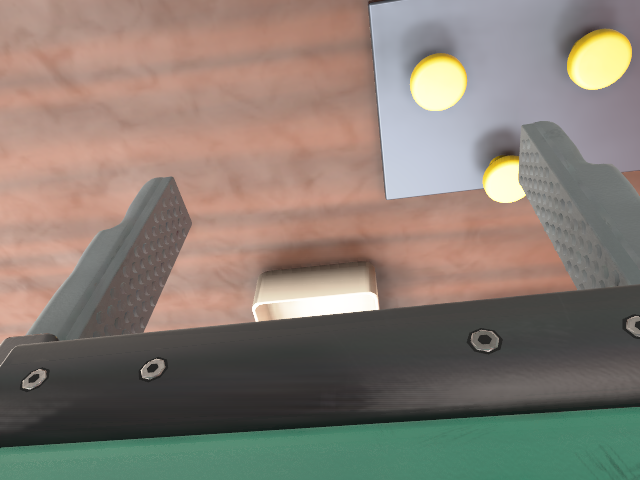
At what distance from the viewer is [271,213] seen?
0.426 metres

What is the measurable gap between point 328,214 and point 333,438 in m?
0.366

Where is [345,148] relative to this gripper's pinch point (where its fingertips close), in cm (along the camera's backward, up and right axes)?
(-22.5, 5.1, 1.2)

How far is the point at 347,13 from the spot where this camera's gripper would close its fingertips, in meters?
0.212

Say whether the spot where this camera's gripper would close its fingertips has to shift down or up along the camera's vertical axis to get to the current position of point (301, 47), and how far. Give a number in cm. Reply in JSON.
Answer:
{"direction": "up", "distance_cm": 11.3}

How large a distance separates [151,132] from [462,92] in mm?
232

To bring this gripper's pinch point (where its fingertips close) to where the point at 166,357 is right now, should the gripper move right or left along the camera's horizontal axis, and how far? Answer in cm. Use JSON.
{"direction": "left", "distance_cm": 3.2}

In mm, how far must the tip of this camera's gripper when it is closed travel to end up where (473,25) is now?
220

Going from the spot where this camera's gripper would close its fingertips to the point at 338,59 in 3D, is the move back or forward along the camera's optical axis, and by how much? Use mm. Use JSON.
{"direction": "forward", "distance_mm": 185}

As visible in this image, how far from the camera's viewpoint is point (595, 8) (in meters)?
0.315

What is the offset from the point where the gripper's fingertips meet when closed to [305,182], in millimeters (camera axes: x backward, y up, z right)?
(-244, 27, -19)

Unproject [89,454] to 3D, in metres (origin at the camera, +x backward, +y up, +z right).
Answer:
(-0.067, -0.029, -0.031)

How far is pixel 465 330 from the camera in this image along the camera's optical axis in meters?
0.073

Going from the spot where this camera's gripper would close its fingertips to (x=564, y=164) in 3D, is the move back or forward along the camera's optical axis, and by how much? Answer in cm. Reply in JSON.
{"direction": "back", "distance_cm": 3.7}

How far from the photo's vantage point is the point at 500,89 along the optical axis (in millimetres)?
348

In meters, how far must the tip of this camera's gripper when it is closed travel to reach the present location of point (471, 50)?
0.221

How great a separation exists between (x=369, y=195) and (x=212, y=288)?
180 millimetres

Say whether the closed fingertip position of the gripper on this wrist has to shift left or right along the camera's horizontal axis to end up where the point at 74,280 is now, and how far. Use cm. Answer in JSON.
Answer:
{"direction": "left", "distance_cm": 6.9}

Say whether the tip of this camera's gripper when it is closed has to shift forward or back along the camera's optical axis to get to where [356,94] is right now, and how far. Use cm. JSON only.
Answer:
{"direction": "forward", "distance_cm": 19.9}

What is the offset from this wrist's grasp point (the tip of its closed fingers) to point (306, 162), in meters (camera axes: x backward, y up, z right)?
(-0.233, 0.041, -0.018)
